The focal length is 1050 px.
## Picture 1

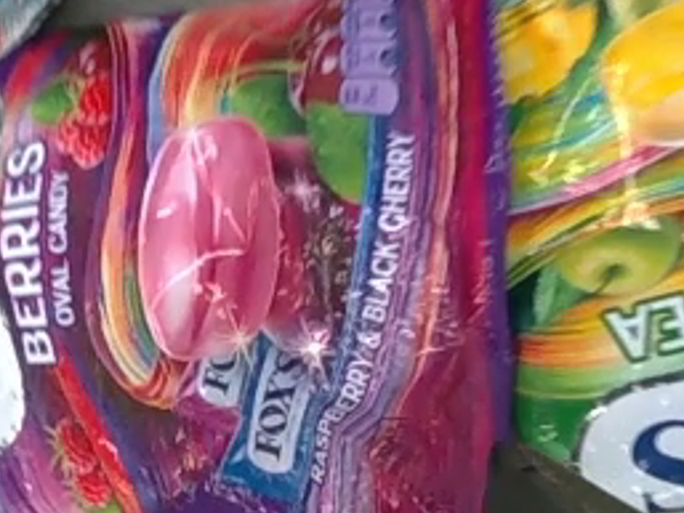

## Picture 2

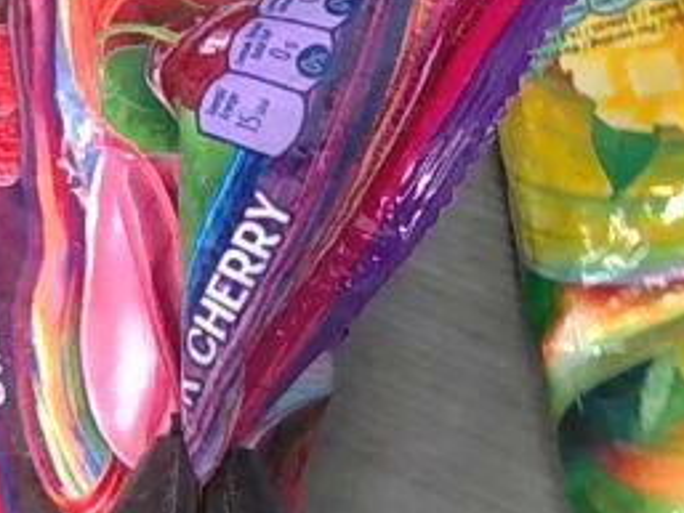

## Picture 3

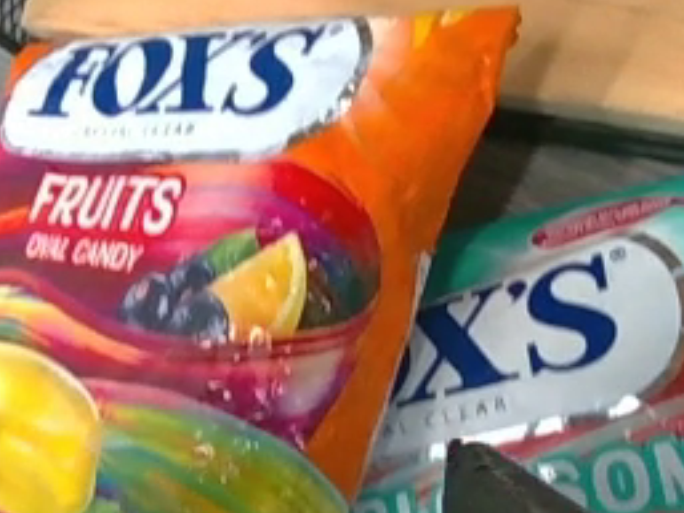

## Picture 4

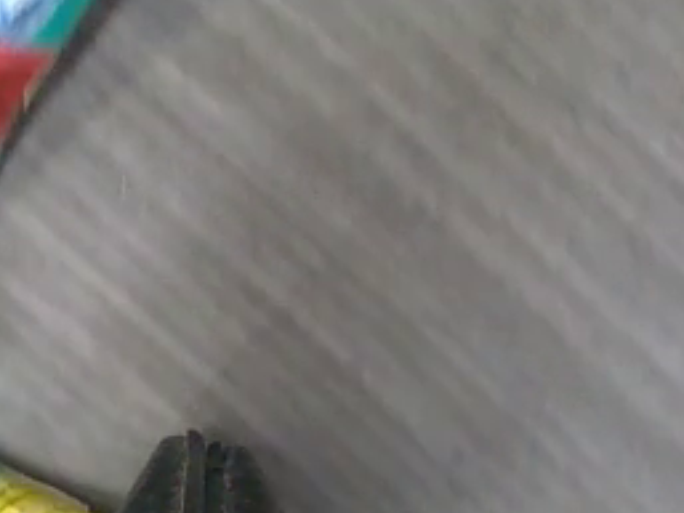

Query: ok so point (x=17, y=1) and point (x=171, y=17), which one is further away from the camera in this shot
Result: Point (x=171, y=17)
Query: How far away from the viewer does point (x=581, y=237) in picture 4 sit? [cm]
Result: 15.3 centimetres
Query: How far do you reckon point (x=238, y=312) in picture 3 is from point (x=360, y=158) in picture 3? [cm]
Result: 3.1 centimetres
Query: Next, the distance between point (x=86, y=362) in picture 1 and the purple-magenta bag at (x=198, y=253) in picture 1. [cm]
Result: 3.7 centimetres
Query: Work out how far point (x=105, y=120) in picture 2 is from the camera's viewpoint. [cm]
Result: 15.0 centimetres
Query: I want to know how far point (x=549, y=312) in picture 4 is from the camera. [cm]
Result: 15.2 centimetres
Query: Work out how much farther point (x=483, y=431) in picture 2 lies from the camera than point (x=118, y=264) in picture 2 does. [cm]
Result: 4.6 centimetres
